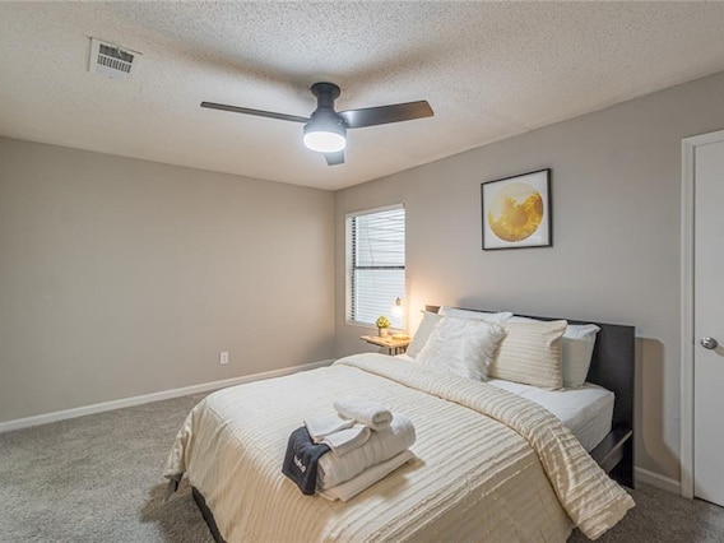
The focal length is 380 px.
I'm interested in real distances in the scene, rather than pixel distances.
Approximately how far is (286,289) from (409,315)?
5.26 ft

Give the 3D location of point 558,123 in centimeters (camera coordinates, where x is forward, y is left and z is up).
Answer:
(276, -147, 110)

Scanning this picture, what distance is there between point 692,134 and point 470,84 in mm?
1329

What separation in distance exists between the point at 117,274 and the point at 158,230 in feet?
1.83

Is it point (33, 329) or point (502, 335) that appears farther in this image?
point (33, 329)

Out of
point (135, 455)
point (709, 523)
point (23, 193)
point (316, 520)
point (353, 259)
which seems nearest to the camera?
point (316, 520)

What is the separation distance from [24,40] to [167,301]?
2.51 metres

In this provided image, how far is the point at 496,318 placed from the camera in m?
2.88

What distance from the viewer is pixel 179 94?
2.44 meters

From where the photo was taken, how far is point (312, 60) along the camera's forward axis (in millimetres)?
2007

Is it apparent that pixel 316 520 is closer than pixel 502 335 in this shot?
Yes

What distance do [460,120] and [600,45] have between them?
3.45 ft

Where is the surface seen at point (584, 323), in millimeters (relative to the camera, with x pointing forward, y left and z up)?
(2581, -1554, -361)

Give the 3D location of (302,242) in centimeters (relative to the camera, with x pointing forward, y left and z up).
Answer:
(486, 74, 36)

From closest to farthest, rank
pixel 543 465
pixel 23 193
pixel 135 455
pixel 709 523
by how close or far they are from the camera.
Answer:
1. pixel 543 465
2. pixel 709 523
3. pixel 135 455
4. pixel 23 193

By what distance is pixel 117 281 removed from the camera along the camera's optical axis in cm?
371

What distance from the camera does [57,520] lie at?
2078 millimetres

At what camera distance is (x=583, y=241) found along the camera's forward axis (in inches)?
104

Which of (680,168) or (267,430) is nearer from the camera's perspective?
(267,430)

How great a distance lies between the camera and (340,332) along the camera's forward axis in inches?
198

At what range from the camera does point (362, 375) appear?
2484 mm

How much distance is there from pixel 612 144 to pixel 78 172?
4343 millimetres

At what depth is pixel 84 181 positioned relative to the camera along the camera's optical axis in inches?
140
